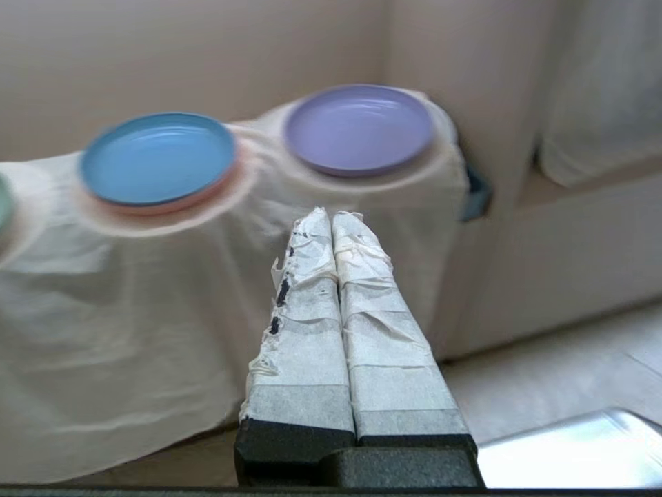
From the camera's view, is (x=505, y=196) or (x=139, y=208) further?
(x=505, y=196)

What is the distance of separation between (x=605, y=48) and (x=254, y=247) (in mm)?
501

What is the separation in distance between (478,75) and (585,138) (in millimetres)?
222

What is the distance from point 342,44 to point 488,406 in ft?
2.243

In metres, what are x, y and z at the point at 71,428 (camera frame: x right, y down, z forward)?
(-0.279, 0.193, 0.456)

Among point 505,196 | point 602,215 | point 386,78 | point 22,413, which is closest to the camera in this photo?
point 22,413

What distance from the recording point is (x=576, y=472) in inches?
21.36

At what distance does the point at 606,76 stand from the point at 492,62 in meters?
0.204

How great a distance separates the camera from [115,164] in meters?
0.545

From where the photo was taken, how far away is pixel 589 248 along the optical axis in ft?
2.413

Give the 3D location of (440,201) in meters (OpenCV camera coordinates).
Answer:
(0.130, -0.056, 0.552)

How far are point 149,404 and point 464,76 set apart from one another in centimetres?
54.5

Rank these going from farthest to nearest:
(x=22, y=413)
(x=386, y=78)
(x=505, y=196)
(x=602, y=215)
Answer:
(x=386, y=78) → (x=602, y=215) → (x=505, y=196) → (x=22, y=413)

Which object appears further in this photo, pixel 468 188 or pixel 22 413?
pixel 468 188

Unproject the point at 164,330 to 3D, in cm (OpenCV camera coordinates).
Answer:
(-18.6, 9.1, 48.7)

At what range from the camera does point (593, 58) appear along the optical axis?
591 mm

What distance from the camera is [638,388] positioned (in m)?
0.862

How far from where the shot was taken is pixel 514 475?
544 mm

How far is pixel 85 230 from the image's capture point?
47.9 cm

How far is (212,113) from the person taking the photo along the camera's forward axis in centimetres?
74.7

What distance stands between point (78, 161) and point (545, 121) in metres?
0.608

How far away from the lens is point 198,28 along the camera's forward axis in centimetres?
65.7

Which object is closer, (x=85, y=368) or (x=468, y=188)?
(x=85, y=368)
